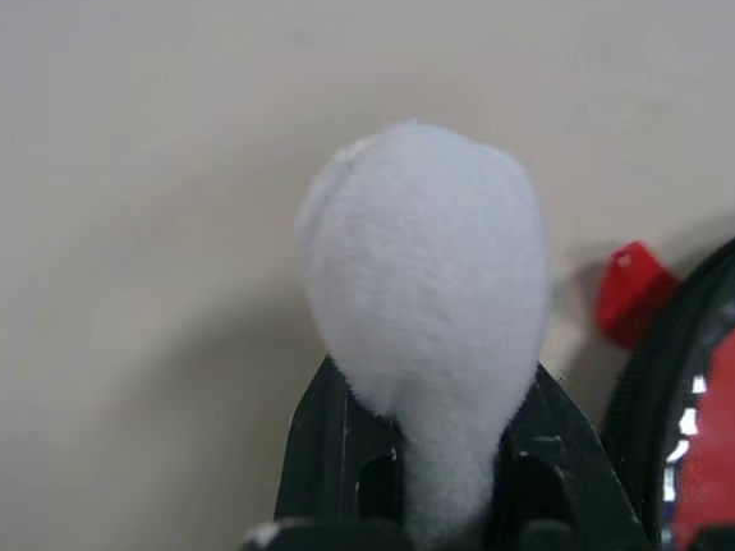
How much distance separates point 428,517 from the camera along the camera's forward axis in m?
0.06

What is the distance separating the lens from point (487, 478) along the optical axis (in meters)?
0.06

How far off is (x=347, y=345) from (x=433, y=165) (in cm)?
2.6

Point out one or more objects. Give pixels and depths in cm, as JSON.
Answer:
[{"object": "white pull charm", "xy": [421, 290], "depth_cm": 5.9}]

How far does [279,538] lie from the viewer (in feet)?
0.16

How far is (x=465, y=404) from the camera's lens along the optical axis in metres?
0.06

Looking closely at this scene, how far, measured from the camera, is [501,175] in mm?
68

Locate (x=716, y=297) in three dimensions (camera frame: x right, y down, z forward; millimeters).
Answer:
(83, 5, 115)

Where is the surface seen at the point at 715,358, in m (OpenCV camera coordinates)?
(0.084, 0.020, 0.116)

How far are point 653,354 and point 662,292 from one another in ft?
0.08

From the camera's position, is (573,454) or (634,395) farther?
(634,395)

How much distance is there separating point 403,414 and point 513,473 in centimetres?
1.5

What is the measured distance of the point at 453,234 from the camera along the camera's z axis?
0.06 metres

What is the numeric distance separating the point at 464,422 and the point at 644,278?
9.5 centimetres

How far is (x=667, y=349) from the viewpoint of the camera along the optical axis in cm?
11.2

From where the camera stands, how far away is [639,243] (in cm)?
13.6

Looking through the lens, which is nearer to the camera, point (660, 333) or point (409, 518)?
point (409, 518)
